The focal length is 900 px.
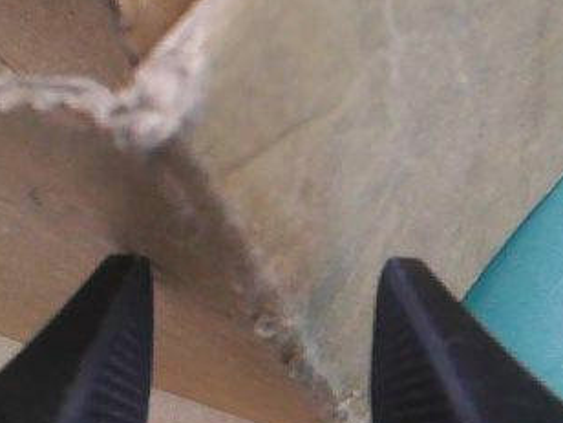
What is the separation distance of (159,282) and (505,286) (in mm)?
137

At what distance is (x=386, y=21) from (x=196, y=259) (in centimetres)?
3.7

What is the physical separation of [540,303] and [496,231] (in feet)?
0.098

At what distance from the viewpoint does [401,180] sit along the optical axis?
0.138 metres

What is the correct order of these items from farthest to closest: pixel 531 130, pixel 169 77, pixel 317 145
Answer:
pixel 531 130 → pixel 317 145 → pixel 169 77

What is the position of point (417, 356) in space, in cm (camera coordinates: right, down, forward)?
(1.4, 1.5, 9.9)

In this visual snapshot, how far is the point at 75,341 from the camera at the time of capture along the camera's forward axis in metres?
0.096

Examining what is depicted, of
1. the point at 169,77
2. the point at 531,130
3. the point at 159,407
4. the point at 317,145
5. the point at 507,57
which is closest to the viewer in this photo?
the point at 169,77

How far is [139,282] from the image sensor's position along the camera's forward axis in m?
0.112

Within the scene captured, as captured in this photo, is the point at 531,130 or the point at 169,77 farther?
the point at 531,130

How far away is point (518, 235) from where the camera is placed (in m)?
0.248

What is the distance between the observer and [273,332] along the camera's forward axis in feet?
0.438

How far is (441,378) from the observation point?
0.301 ft

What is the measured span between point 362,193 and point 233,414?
0.451 feet

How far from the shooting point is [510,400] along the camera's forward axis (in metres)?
0.088

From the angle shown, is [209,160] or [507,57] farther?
[507,57]

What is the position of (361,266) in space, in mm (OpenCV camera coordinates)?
(12, 8, 145)

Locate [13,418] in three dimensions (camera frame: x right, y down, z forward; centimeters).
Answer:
(-2.3, 1.8, 8.2)

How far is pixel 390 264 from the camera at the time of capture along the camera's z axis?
0.118 meters

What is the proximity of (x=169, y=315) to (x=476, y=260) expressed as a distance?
0.315 ft

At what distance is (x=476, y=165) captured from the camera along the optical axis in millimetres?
170

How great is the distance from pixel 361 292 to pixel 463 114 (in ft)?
0.110
